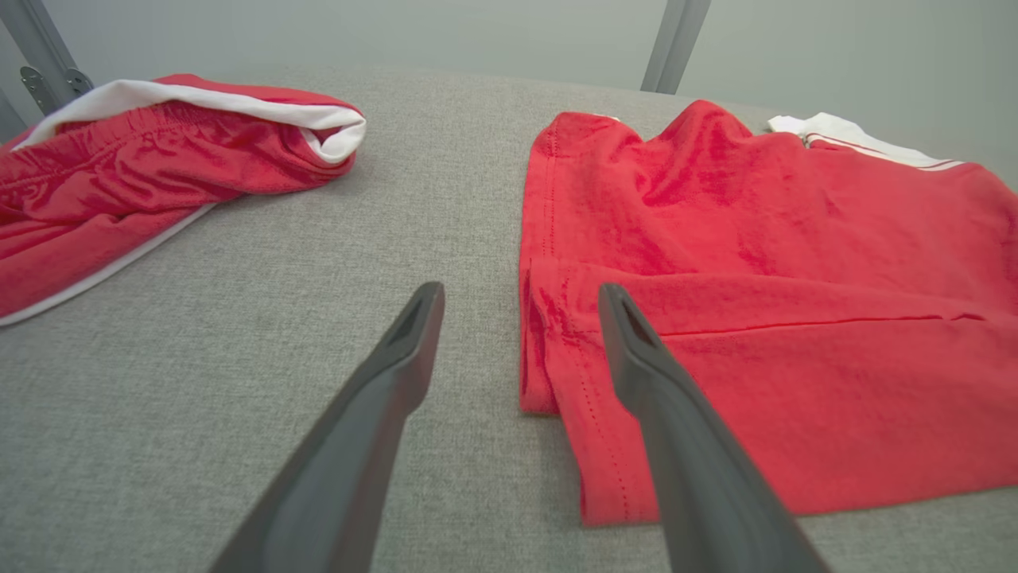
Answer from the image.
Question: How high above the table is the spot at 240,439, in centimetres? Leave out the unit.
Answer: 0.0

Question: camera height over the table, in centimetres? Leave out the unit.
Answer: 14.5

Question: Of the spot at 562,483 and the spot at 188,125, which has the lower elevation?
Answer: spot at 562,483

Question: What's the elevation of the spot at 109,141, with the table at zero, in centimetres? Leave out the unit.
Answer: 3.2

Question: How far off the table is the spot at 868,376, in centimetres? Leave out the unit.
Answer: 1.6

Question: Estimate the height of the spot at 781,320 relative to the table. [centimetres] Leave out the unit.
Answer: 1.7

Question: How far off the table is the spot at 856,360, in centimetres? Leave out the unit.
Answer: 1.8

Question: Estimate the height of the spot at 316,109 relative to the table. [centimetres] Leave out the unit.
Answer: 3.7

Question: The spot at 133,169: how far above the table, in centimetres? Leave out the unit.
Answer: 2.7

